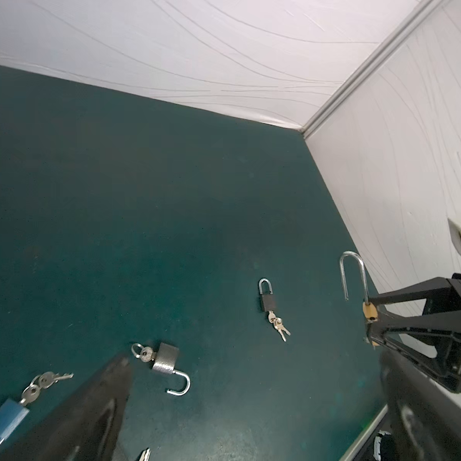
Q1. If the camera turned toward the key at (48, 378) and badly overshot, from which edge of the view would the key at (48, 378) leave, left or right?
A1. Right.

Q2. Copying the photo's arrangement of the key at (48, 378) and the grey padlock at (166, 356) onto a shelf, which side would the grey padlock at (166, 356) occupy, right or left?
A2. Right.

